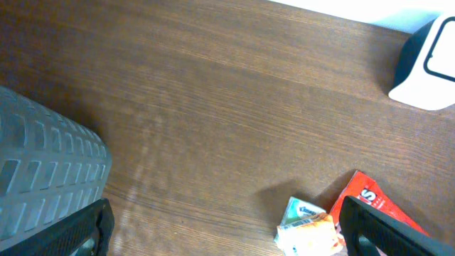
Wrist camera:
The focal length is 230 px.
Before grasping the grey ribbed bin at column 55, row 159, does the gripper need to go left? Format: JSON

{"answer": true}

What is the distance that the fingertips are from the red packet? Use inches. Format: JSON

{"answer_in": 13.8}

Project the fingertip-to-grey ribbed bin vector onto the approach axis: how long is it? Use inches. Format: JSON

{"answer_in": 4.6}

